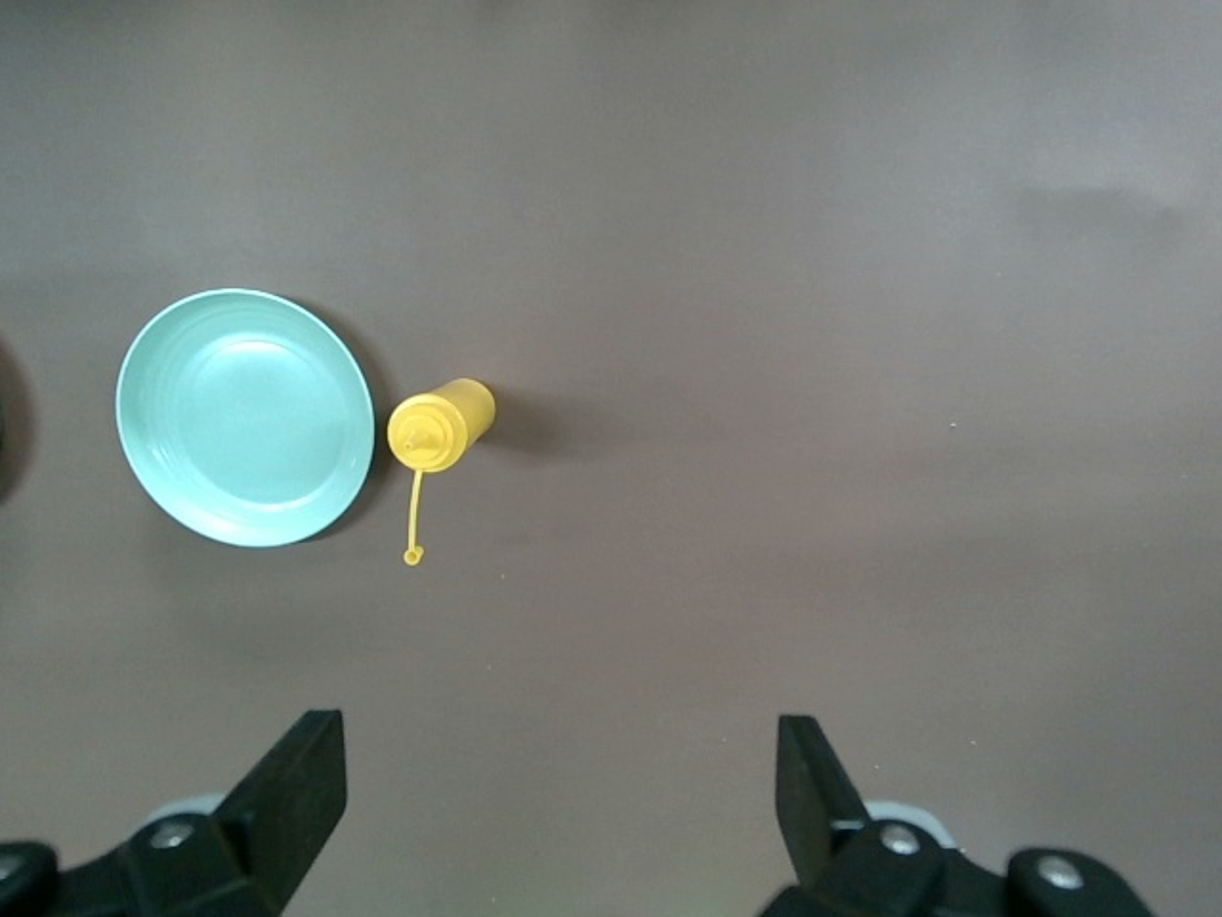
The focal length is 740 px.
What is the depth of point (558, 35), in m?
0.529
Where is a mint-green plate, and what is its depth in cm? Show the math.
Pixel: (247, 417)
Edges: (115, 418), (373, 418)
Apparent size = 373 - 115 = 258 px
Physical size ~ 19.8 cm
Distance = focal length * physical size / apparent size = 740 * 19.8 / 258 = 56.8 cm
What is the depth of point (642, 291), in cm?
56.3
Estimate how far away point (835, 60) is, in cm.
53.1
